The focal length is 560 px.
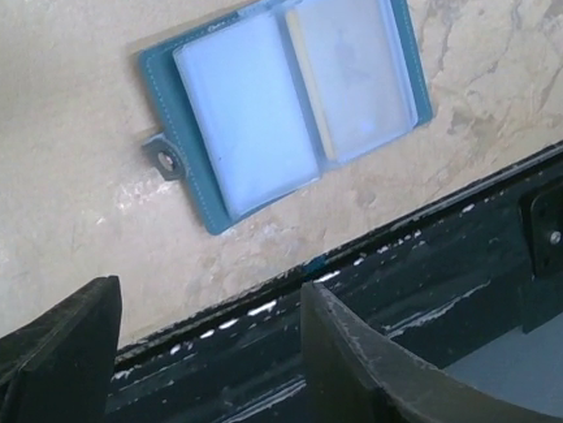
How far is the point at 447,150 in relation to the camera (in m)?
0.374

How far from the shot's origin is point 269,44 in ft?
0.933

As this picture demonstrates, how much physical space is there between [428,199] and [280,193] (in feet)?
0.394

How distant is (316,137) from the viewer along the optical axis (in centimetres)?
30.5

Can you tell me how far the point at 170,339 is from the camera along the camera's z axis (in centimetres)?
32.1

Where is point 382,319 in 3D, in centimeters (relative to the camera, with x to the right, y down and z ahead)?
(6.7, 7.2, 38.3)

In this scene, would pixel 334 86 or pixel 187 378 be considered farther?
pixel 187 378

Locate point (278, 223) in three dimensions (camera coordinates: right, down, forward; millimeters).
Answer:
(-2, 7, 333)

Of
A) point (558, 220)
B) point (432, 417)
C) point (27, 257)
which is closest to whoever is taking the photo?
point (432, 417)

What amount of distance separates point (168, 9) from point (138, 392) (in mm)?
211

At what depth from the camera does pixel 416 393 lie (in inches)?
3.10

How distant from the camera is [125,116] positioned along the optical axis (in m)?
0.275

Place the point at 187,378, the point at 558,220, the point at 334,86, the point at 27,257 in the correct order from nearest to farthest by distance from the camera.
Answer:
the point at 27,257 < the point at 334,86 < the point at 187,378 < the point at 558,220

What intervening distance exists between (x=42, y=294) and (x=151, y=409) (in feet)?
0.319

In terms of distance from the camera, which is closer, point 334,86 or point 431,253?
point 334,86

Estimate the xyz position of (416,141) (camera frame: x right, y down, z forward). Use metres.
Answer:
(0.085, -0.045, 0.361)

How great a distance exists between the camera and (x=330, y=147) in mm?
312

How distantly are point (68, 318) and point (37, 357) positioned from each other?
0.019 metres

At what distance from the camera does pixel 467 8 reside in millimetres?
349

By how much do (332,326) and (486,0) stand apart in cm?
31.2

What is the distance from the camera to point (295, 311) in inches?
13.85

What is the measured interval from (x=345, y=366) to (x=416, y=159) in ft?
0.953

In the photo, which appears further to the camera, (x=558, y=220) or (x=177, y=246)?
(x=558, y=220)
